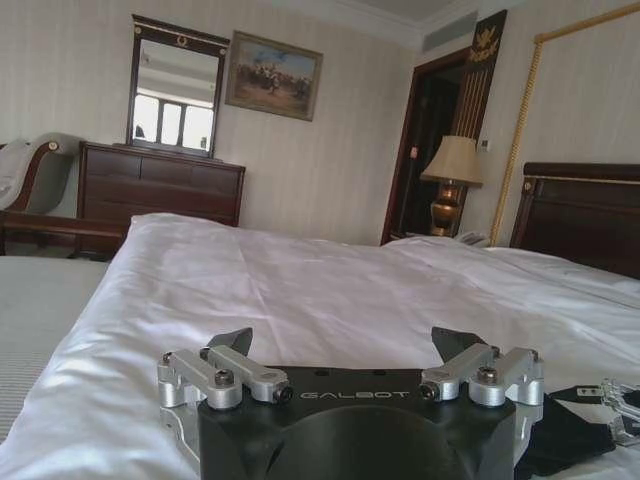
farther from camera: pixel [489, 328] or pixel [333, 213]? pixel [333, 213]
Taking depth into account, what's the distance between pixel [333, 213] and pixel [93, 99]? 2.29 m
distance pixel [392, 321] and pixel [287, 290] 0.25 m
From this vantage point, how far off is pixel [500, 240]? 2.63 m
